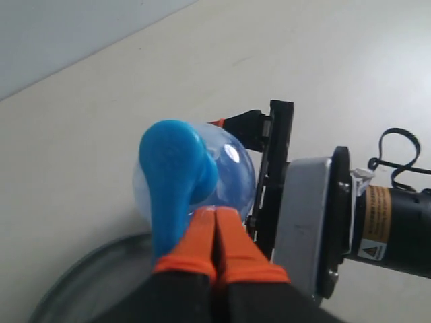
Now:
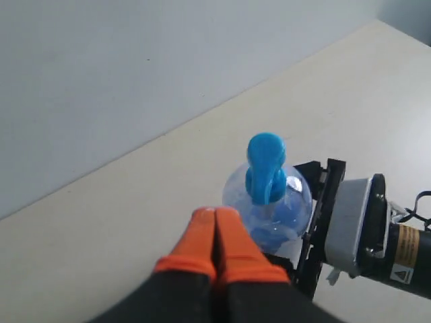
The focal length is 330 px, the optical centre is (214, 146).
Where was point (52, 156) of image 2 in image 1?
out of view
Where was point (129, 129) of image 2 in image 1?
[53, 42]
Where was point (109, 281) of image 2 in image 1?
[37, 224]
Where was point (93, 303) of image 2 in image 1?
[18, 250]
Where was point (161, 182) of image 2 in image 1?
[100, 109]
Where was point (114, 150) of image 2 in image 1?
[35, 69]
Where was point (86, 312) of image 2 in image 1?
[9, 260]
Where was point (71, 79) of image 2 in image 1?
out of view
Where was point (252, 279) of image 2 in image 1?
on the gripper
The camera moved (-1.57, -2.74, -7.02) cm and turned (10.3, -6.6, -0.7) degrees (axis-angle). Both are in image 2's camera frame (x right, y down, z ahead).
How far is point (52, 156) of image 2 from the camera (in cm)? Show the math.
Same point in image 1: out of view, so can't triangulate
Estimated depth ≈ 46.7 cm
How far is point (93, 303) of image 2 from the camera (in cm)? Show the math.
Same point in image 1: (18, 250)
Lens distortion: small
With the camera's turn undone = (18, 250) rotated by (-10.3, 6.6, 0.7) degrees = (53, 309)
Parallax in x = 53 - 93 = -40 px
Pixels from centre = 53 - 214 = -161 px
Depth = (focal length · move right - pixels from centre · move ahead) / parallax = (330 · (-1.57) - (-161) · (-7.02)) / (-40) = (-518.1 - 1130.22) / (-40) = -1648.32 / (-40) = 41.2 cm
